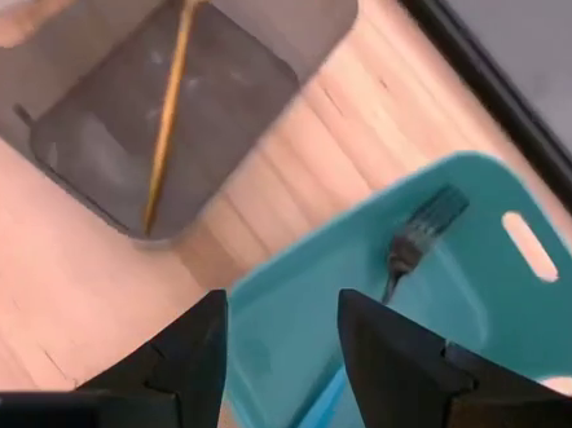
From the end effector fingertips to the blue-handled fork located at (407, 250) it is 195 millimetres.
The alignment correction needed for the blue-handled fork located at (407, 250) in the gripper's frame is 94 millimetres to the right and 53 millimetres down.
